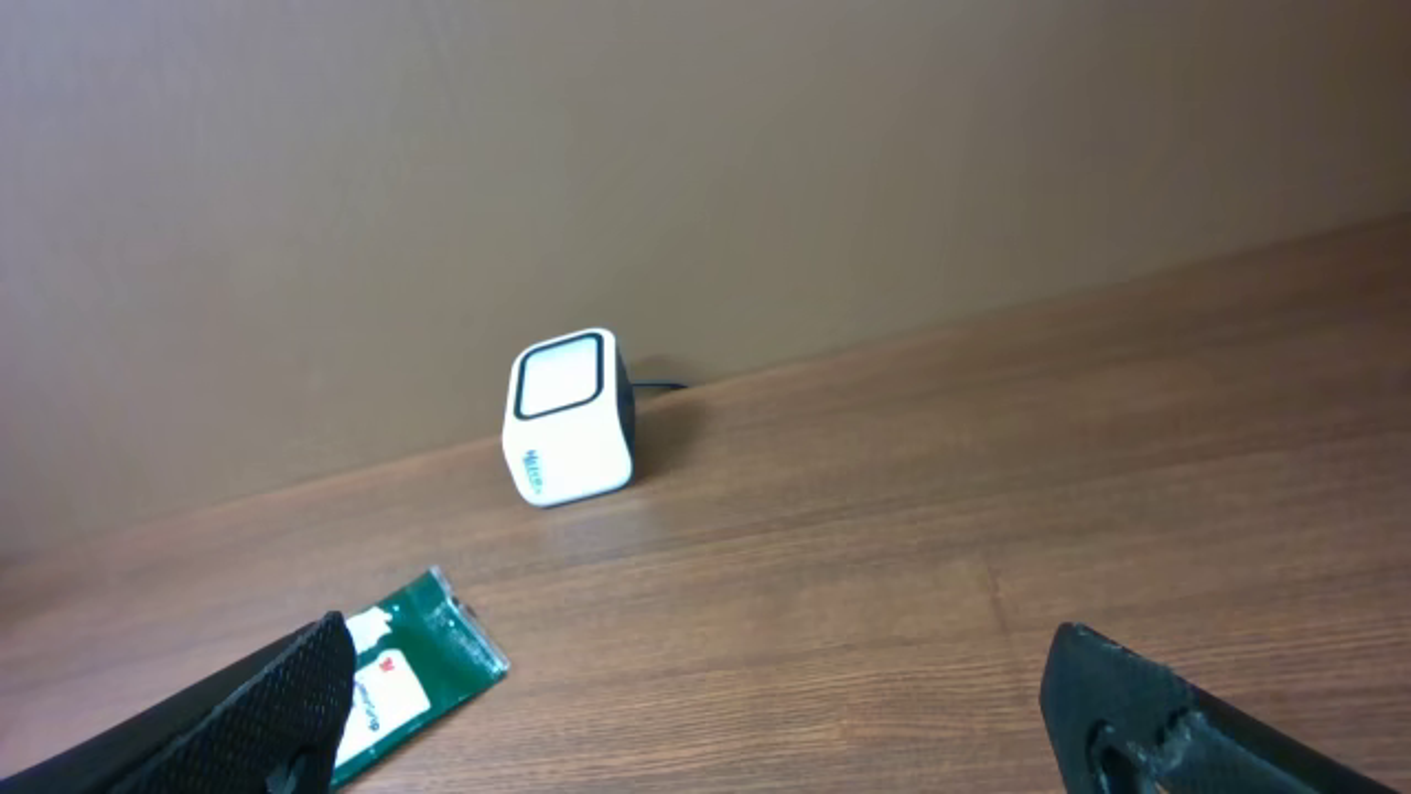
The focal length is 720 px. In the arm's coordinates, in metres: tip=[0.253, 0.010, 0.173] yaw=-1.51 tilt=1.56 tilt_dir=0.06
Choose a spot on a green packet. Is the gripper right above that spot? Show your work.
Green packet: pixel (433, 662)
Where the gripper would land: below the image
Error right in the image ~ -0.211 m
Error up in the image ~ 0.224 m
Image right, in the arm's axes = (cos(yaw), sin(yaw)) = (cos(-1.51), sin(-1.51)) = (0.061, -0.998)
Image up, in the arm's axes = (-sin(yaw), cos(yaw)) = (0.998, 0.061)
Move = error right * image right + error up * image up = -0.211 * (0.061, -0.998) + 0.224 * (0.998, 0.061) = (0.211, 0.224) m
New position = tip + move = (0.253, 0.010) + (0.211, 0.224) = (0.464, 0.234) m
Distance to move = sqrt(0.211**2 + 0.224**2) = 0.308 m
Lined up (within 0.02 m)? 0.308 >= 0.02, so no
